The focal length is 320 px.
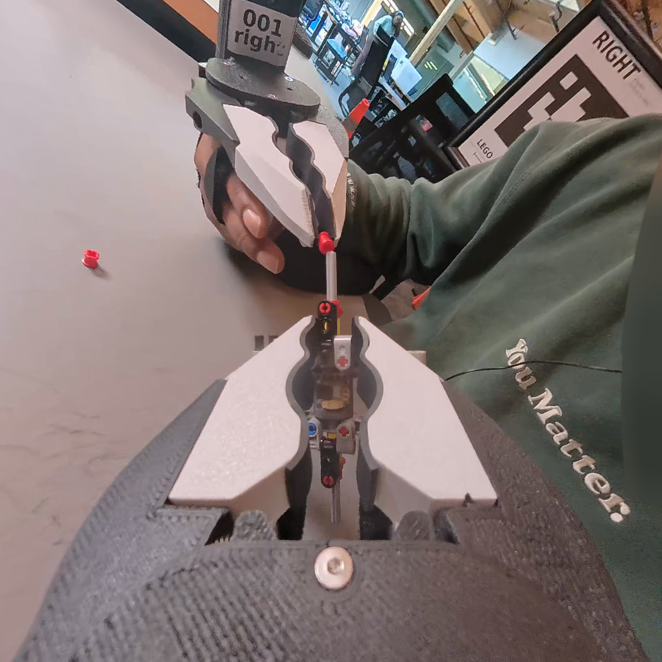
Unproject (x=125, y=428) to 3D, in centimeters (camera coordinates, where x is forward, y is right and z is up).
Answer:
(15.5, -10.0, -4.8)

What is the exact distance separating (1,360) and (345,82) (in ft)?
19.081

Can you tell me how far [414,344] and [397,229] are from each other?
14.2cm

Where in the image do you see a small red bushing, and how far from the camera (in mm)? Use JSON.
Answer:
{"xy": [324, 242], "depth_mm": 154}

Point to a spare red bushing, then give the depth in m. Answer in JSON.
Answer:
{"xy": [90, 257], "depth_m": 0.189}

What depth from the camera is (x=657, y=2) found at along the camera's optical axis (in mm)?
3772

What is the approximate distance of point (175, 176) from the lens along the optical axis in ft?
0.984

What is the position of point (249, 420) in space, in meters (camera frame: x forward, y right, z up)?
(0.081, -0.021, -0.023)

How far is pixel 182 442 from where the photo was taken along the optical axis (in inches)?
2.94

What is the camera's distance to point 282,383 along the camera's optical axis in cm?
9.4

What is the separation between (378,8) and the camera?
486.4 cm

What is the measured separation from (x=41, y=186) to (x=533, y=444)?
14.12 inches

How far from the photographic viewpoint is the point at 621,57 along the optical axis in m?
0.545

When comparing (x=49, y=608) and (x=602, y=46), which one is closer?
(x=49, y=608)

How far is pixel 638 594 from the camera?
155 mm

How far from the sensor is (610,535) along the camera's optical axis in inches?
6.68

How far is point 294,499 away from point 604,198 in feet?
1.063

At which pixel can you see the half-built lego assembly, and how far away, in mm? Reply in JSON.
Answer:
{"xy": [331, 397], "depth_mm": 147}

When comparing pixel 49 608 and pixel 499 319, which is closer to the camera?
pixel 49 608

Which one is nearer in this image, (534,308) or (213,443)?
(213,443)

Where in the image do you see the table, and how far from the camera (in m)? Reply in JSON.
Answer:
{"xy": [59, 154], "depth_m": 0.230}
